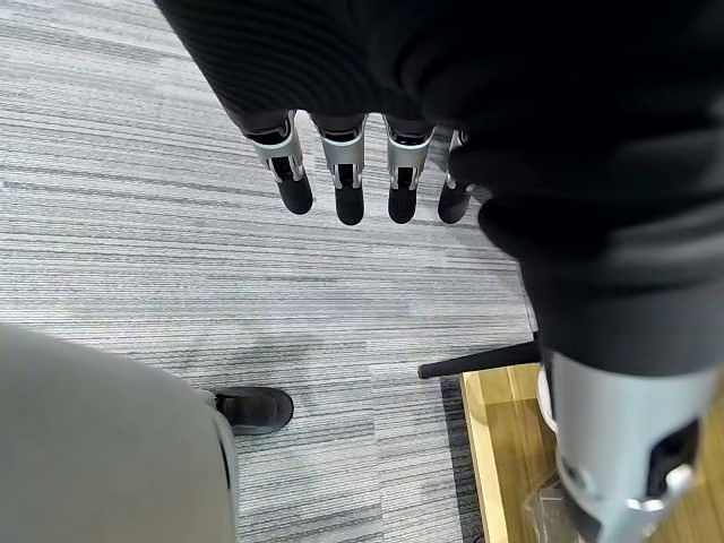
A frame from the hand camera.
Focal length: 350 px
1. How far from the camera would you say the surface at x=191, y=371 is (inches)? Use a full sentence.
From where the picture was taken, the surface at x=191, y=371 is about 19.9 in away.
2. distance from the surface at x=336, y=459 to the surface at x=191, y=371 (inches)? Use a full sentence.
The distance of the surface at x=336, y=459 from the surface at x=191, y=371 is about 9.8 in.
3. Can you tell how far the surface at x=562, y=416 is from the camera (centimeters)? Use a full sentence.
The distance from the camera to the surface at x=562, y=416 is 7.0 cm.
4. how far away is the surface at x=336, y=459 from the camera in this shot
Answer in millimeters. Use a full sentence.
The distance from the camera to the surface at x=336, y=459 is 535 mm.
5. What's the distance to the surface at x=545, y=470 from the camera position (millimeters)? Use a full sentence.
In this image, the depth of the surface at x=545, y=470 is roughly 552 mm.
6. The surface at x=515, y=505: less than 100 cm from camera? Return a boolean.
true
